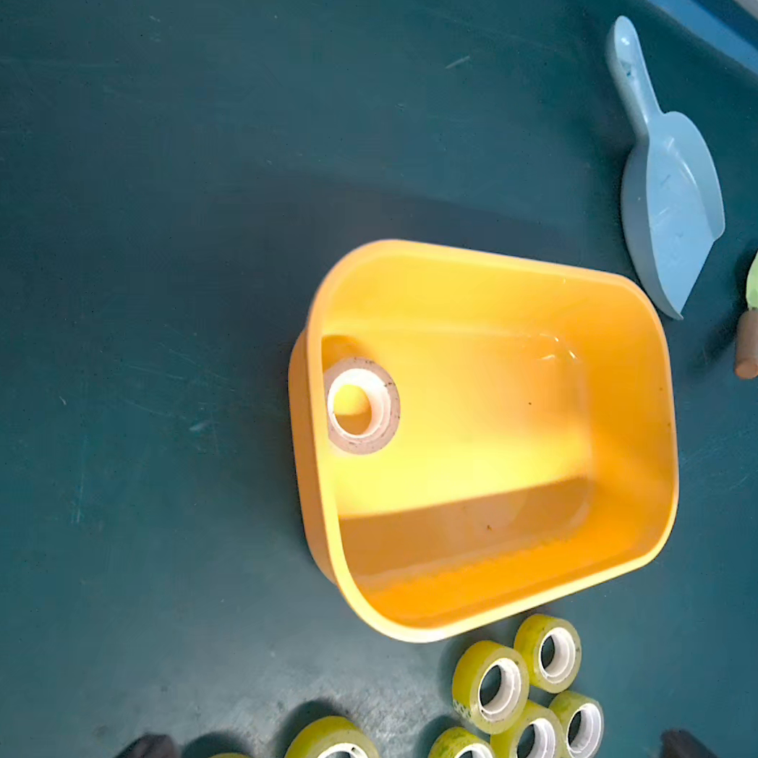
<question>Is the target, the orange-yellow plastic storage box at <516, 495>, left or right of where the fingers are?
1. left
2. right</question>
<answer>2.</answer>
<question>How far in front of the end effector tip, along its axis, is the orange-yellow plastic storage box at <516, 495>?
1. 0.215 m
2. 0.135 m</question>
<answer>1.</answer>
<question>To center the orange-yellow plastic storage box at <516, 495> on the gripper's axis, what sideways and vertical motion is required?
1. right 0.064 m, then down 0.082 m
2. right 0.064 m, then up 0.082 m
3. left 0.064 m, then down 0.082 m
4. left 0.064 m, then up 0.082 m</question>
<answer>1.</answer>
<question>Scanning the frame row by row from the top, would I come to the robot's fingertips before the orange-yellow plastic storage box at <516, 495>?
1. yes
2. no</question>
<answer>2.</answer>
